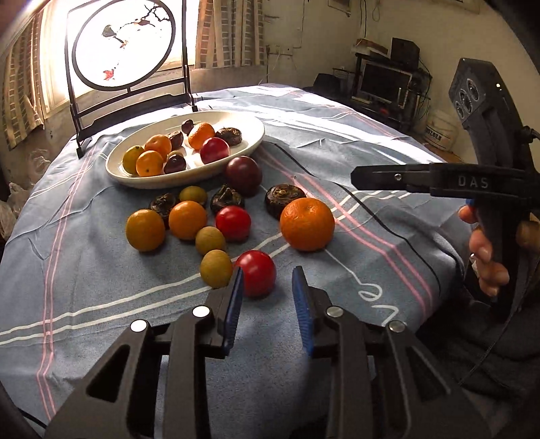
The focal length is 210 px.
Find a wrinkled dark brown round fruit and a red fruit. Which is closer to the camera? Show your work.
Wrinkled dark brown round fruit: at (280, 196), depth ≈ 19.8 cm
Red fruit: at (257, 265), depth ≈ 13.2 cm
Depths: 13.2 < 19.8
Closer to the camera: red fruit
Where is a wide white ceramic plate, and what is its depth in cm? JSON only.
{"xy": [252, 128], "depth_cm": 31.4}
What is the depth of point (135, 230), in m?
0.15
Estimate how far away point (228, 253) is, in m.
0.17
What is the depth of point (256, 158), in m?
0.29
